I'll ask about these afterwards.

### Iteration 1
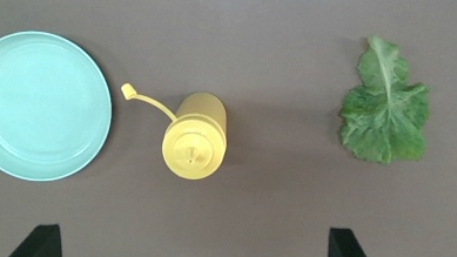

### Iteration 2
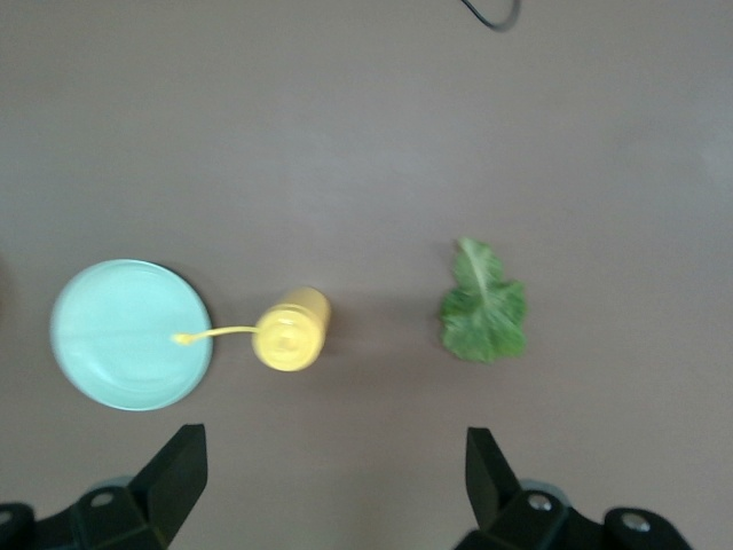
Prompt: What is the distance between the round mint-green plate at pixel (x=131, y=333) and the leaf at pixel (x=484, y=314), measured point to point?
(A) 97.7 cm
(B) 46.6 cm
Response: (B)

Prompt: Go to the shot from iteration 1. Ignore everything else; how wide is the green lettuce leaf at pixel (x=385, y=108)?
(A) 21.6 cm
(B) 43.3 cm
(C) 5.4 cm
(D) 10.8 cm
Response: (D)

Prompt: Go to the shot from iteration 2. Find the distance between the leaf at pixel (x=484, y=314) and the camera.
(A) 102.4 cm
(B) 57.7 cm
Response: (B)

